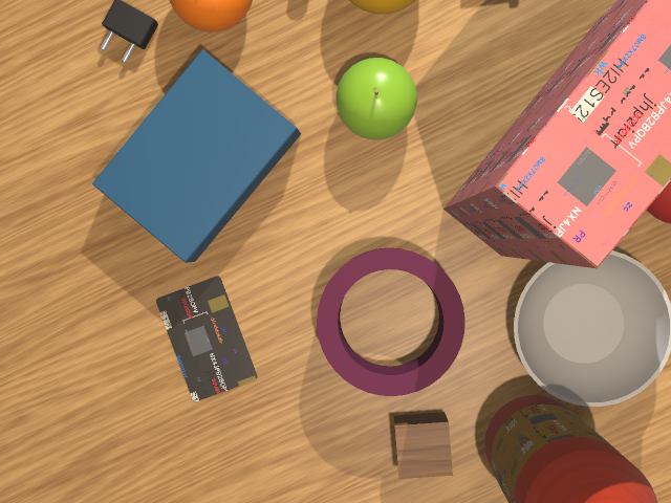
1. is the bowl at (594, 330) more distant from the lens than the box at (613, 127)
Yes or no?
yes
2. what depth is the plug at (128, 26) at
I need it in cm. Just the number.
70.5
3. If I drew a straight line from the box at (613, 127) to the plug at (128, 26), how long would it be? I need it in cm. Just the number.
42.6
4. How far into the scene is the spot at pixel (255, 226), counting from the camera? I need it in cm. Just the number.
72.0
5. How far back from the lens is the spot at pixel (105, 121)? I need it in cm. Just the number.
72.3
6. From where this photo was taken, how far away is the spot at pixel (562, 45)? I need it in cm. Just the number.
70.8
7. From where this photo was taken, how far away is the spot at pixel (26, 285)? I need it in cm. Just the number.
72.8
